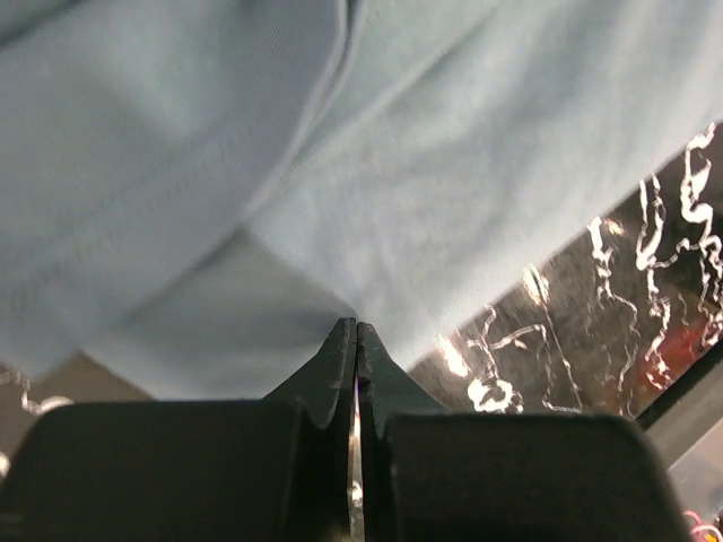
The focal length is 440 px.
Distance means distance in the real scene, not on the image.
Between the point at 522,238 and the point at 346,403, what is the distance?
4.15 inches

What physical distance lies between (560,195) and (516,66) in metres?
0.048

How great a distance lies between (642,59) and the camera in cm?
14.7

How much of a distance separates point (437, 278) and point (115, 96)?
0.108 m

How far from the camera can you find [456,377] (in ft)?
0.764

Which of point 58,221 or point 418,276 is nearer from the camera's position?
point 58,221

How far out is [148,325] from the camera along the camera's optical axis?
4.81 inches

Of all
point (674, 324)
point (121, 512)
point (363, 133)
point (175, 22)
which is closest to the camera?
point (121, 512)

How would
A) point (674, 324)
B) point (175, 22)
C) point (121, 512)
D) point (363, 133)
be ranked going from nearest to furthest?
point (121, 512) → point (175, 22) → point (363, 133) → point (674, 324)

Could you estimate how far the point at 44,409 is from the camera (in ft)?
0.463

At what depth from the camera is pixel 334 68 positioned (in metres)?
0.102

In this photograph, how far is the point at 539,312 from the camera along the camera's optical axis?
23.9 cm

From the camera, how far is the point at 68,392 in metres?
0.142

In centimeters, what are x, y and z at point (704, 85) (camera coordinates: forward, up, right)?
(16.0, 7.0, 12.5)

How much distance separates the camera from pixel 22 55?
8.7cm

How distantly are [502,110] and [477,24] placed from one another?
0.028 meters

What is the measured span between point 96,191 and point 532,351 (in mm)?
231

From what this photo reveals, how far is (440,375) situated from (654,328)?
19.1 centimetres

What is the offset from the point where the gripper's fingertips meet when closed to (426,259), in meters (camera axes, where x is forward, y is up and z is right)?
(0.001, 0.025, 0.023)

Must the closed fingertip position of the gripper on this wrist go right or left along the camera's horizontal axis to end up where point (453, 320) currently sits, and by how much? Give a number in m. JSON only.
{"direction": "right", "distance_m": 0.036}

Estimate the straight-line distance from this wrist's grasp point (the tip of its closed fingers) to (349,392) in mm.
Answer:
61

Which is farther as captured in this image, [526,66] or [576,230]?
[576,230]

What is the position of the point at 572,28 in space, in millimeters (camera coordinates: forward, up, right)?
(136, 77, 65)

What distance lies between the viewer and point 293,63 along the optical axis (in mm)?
99

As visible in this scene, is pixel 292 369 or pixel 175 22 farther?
pixel 292 369

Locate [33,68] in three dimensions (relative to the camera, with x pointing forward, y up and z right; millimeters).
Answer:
(86, 41, -65)

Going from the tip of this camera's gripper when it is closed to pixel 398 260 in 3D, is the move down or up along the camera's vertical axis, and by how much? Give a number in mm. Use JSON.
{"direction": "up", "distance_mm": 24}
